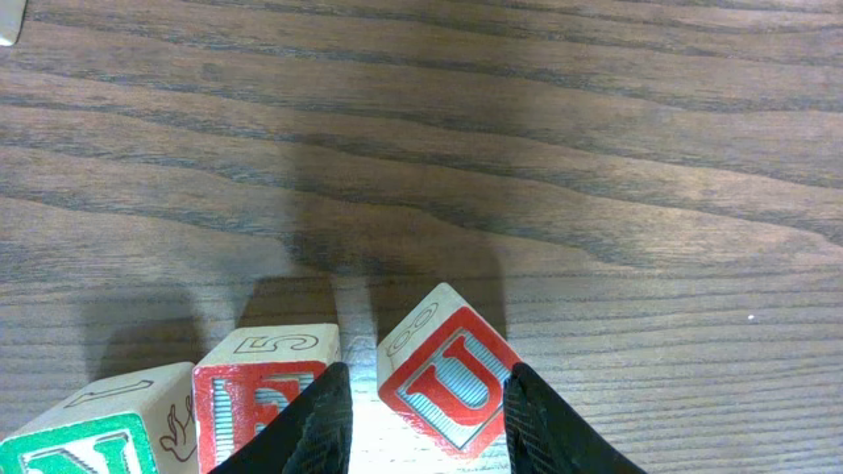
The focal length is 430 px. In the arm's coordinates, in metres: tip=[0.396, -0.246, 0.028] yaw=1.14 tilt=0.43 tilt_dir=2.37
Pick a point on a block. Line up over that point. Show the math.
Block: pixel (445, 357)
Going straight down, the gripper lands at: (418, 382)
Offset right in the image ≈ 0.006 m
Offset up in the image ≈ 0.006 m
Image right, in the arm's axes = (cos(yaw), sin(yaw)) = (cos(1.14), sin(1.14)) = (0.418, 0.909)
Image up, in the arm's axes = (-sin(yaw), cos(yaw)) = (-0.909, 0.418)
Move = offset right × image right + offset up × image up = 0.006 × (0.418, 0.909) + 0.006 × (-0.909, 0.418) = (-0.003, 0.008) m
Target = tip + move = (0.396, -0.246) + (-0.003, 0.008) = (0.393, -0.238) m
Length of the move = √((-0.003)² + 0.008²) = 0.009 m
Lined up already (within 0.02 m)? 0.009 < 0.02, so yes
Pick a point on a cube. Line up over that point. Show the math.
Cube: pixel (268, 361)
Going straight down, the gripper lands at: (418, 382)
Offset right in the image ≈ -0.034 m
Offset up in the image ≈ 0.006 m
Image right, in the arm's axes = (cos(yaw), sin(yaw)) = (cos(1.14), sin(1.14)) = (0.418, 0.909)
Image up, in the arm's axes = (-sin(yaw), cos(yaw)) = (-0.909, 0.418)
Move = offset right × image right + offset up × image up = -0.034 × (0.418, 0.909) + 0.006 × (-0.909, 0.418) = (-0.020, -0.028) m
Target = tip + move = (0.396, -0.246) + (-0.020, -0.028) = (0.376, -0.274) m
Length of the move = √((-0.020)² + (-0.028)²) = 0.034 m
Lined up already (within 0.02 m)? 0.034 ≥ 0.02, so no
